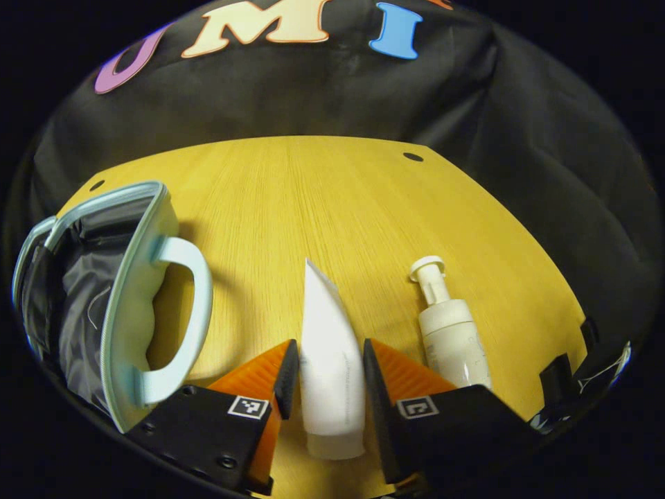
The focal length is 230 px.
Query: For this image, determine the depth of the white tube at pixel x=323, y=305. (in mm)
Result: 148
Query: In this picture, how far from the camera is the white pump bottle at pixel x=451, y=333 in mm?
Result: 130
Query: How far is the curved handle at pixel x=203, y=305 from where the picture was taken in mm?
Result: 115
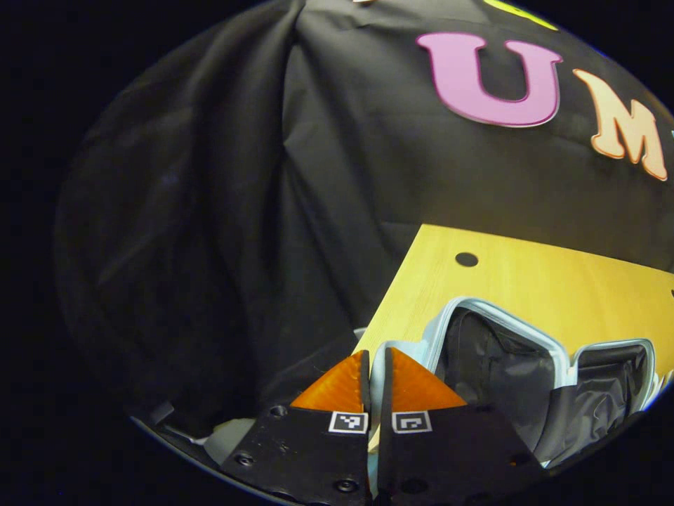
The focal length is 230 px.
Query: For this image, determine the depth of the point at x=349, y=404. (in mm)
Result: 80
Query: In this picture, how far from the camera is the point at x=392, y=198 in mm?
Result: 429
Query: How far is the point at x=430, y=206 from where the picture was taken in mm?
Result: 391
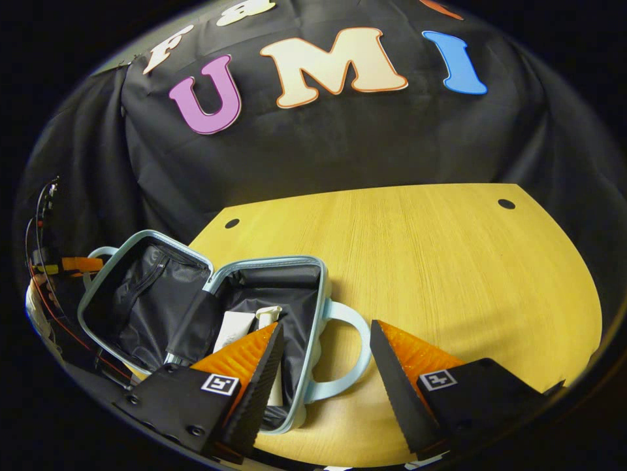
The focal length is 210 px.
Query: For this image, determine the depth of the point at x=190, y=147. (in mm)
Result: 602
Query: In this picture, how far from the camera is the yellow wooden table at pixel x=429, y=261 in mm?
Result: 342
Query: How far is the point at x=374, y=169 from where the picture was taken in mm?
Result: 593
